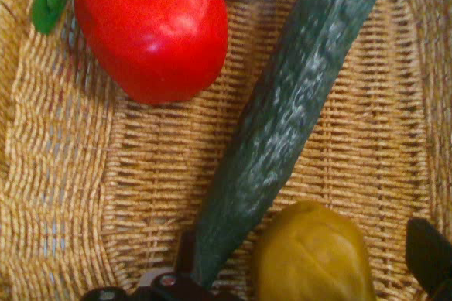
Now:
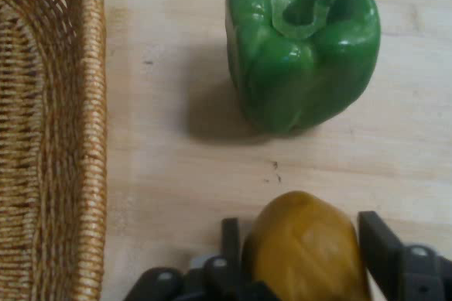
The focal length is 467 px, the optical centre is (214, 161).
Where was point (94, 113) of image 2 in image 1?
out of view
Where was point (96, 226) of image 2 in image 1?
out of view
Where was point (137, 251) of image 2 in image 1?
out of view
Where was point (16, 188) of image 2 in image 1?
[404, 128]
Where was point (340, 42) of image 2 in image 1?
out of view
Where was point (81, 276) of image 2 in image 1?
out of view
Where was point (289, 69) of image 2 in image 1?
out of view
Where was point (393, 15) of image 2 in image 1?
out of view
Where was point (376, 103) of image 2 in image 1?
out of view
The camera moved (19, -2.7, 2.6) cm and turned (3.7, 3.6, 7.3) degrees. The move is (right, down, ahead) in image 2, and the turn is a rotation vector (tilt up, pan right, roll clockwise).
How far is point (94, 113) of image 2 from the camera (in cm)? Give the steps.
Match in image 1: out of view, so can't triangulate
Estimated depth ~ 18.7 cm
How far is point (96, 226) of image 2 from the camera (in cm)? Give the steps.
Match in image 1: out of view, so can't triangulate
Estimated depth ~ 17.4 cm
